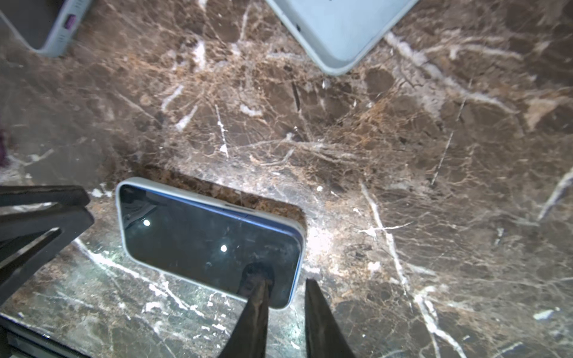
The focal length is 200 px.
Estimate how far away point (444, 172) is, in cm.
12.3
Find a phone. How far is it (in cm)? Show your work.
Position in the image: (223, 245)
Opposite edges: (118, 218), (299, 269)
Apparent size = sqrt((299 - 118)^2 + (269 - 218)^2) = 188 px
Physical size ≈ 15.3 cm
Depth = focal length * physical size / apparent size = 200 * 15.3 / 188 = 16.3 cm
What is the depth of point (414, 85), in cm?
11.4
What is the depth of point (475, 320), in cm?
14.4
